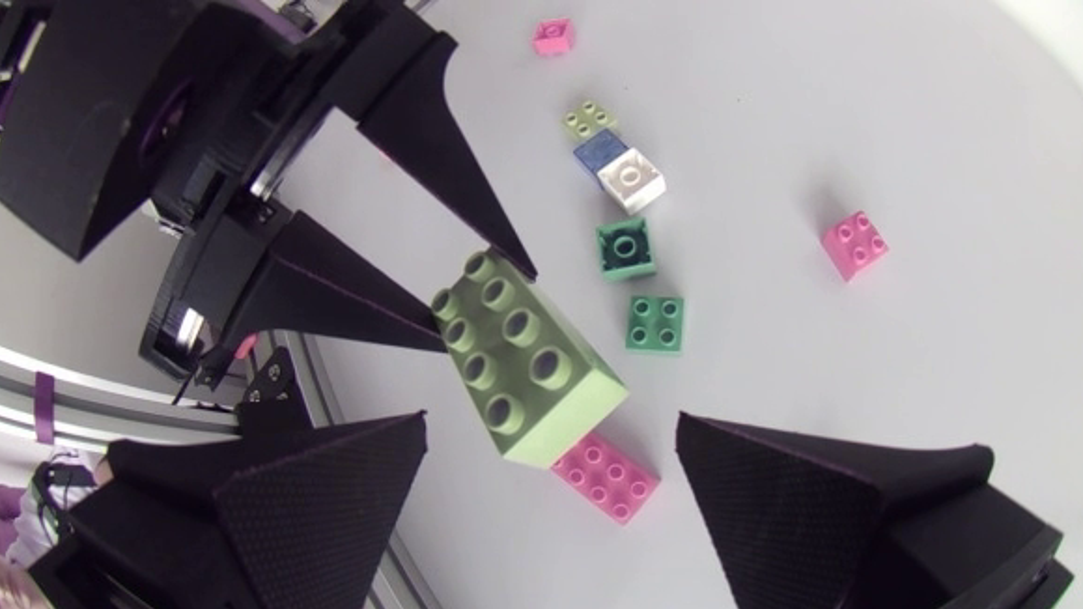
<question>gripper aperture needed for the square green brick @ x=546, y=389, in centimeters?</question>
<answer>roughly 3.1 centimeters</answer>
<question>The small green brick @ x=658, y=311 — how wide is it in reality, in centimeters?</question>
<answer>Probably around 3.1 centimeters.</answer>
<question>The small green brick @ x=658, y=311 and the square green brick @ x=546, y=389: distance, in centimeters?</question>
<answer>Estimated: 15.2 centimeters.</answer>
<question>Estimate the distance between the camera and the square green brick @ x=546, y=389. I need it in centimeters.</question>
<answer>9.7 centimeters, roughly.</answer>
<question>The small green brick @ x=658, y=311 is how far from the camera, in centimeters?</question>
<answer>Roughly 23.6 centimeters.</answer>
